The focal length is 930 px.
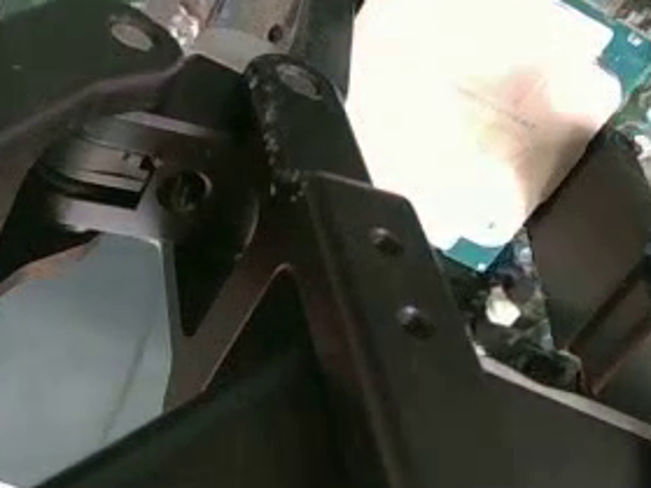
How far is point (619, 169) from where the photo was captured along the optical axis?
137 mm

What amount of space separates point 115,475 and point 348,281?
2.5 cm

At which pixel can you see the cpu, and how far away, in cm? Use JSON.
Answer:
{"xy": [484, 106], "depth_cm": 13.7}

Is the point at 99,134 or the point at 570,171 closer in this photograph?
the point at 99,134

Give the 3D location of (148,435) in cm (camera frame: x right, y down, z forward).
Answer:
(-1.3, 1.4, 7.0)

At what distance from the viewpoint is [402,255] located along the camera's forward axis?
8.7cm

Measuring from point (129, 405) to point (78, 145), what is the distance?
159 millimetres

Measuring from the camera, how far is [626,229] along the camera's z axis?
130 millimetres

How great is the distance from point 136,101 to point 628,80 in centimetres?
7.8

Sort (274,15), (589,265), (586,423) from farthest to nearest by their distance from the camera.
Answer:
1. (274,15)
2. (589,265)
3. (586,423)

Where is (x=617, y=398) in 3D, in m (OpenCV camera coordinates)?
(0.036, 0.019, 0.113)

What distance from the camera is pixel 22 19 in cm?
9.8

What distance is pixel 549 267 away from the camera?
0.476 ft

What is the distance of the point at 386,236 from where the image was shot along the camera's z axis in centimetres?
8.8

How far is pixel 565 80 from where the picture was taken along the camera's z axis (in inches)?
5.32

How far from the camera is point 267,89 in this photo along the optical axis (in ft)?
0.354

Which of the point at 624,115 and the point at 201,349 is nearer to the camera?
the point at 201,349
